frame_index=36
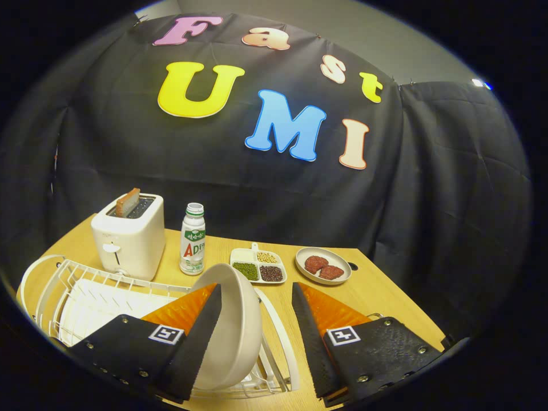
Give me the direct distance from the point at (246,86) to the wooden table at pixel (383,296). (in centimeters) 96.6 centimeters
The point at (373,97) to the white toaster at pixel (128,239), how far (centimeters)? 119.8 centimeters
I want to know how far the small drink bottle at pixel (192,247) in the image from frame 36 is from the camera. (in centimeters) 34.7 centimeters
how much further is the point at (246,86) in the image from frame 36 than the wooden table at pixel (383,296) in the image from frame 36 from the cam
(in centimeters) 10.6 centimeters
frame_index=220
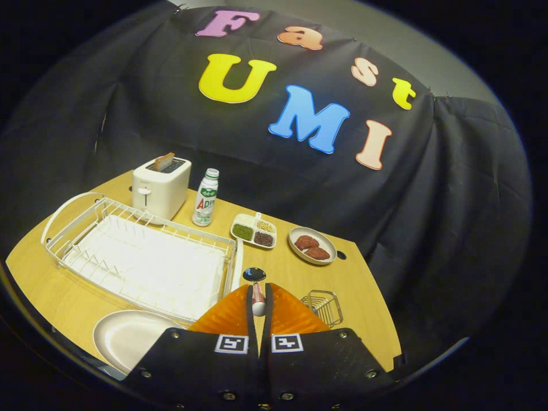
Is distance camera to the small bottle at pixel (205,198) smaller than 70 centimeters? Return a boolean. True
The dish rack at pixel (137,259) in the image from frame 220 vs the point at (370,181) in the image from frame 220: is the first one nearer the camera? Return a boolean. True
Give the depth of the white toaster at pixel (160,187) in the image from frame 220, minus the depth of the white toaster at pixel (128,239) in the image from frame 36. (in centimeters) 14.6 centimeters
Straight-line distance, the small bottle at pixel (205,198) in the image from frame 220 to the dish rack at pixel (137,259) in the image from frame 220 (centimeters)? 25.4 centimeters
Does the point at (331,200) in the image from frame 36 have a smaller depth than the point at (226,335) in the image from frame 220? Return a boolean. False
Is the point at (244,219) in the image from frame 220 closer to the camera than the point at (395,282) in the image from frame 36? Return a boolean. True
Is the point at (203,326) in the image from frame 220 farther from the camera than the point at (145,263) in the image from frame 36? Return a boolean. False
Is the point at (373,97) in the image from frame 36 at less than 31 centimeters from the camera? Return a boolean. False
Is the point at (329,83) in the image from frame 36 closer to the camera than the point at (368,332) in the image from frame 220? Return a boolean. False
